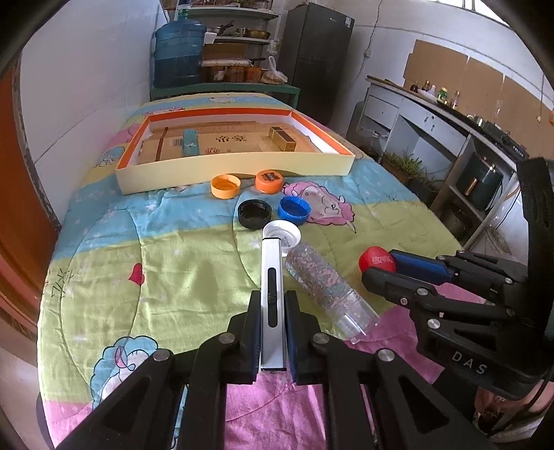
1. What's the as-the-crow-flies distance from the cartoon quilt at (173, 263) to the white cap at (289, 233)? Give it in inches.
Best guess: 3.8 inches.
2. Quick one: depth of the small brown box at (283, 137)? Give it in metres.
Roughly 0.295 metres from the viewpoint.
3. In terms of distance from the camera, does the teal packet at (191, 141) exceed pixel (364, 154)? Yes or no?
no
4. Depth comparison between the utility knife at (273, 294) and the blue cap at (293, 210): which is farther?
My answer is the blue cap.
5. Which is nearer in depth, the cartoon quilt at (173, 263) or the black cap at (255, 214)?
The closer one is the cartoon quilt.
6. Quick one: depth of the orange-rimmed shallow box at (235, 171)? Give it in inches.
Roughly 8.9 inches from the viewpoint.
